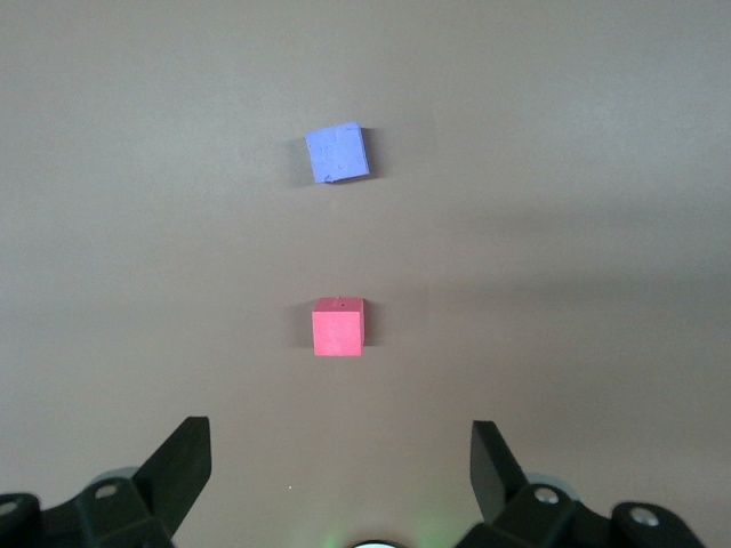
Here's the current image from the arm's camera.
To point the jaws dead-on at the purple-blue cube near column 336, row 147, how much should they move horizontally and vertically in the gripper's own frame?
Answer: Left 28 mm, then up 181 mm
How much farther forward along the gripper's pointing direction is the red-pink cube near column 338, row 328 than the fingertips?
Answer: Around 389 mm
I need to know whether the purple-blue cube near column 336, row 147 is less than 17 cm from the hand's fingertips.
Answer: Nope
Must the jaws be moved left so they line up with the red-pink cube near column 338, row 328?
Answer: Yep
